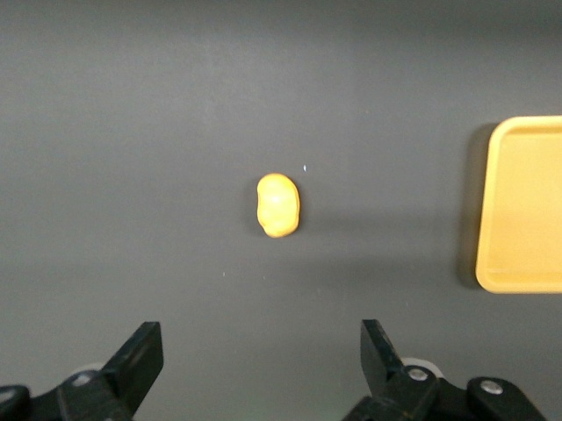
Between point x=189, y=291 and point x=23, y=80, what's the distance, in m? Just the number.
Answer: 0.412
Under 1 m from the camera, point x=23, y=80?
Answer: Yes
1.1 m — is point x=312, y=407 closer than that to the camera?
Answer: Yes
what is distance of point x=340, y=275 to the camera
Measure in m. Just the number.
Answer: 0.560
